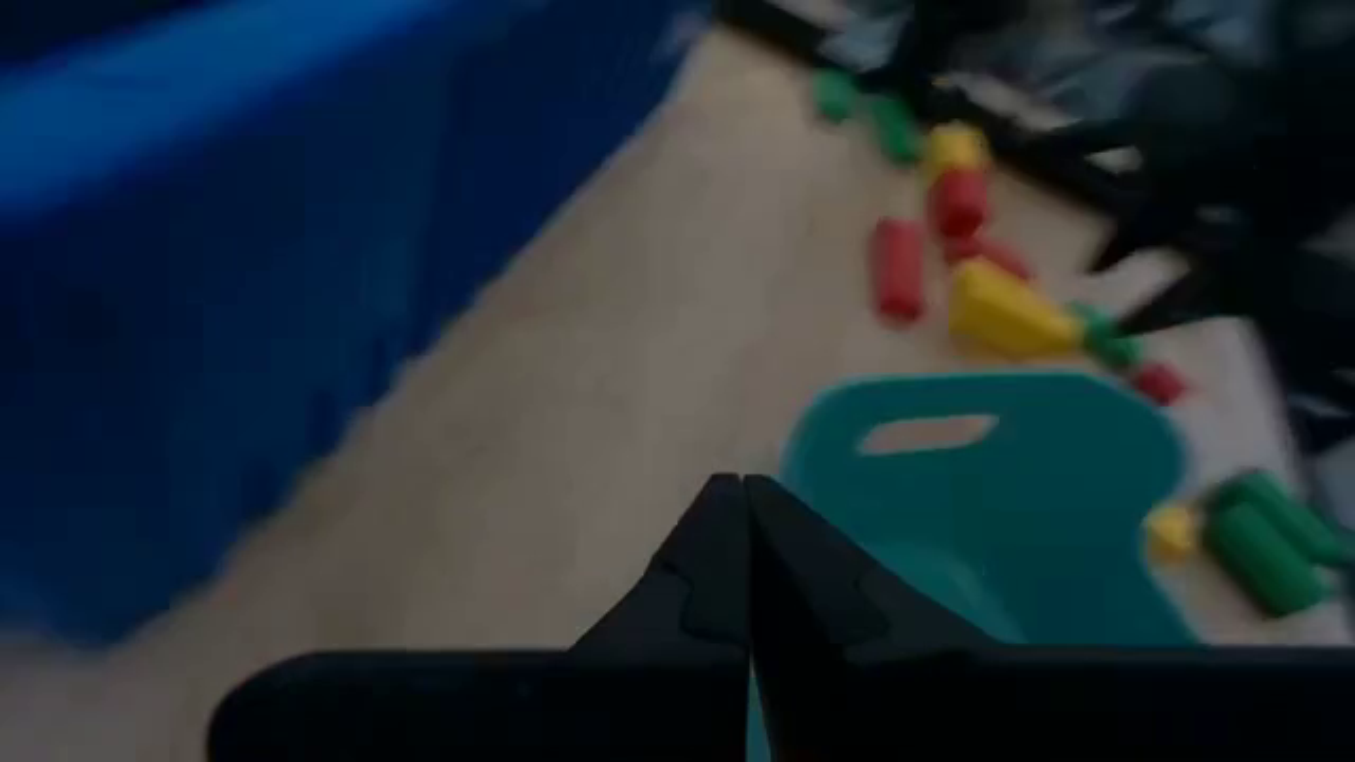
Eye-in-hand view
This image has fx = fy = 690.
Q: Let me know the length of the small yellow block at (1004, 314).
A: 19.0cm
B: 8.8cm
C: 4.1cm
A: B: 8.8cm
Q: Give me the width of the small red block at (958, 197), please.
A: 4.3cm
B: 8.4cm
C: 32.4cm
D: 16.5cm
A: A: 4.3cm
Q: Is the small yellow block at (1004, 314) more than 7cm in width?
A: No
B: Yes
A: A: No
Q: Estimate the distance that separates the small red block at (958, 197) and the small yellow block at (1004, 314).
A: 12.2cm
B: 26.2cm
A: A: 12.2cm
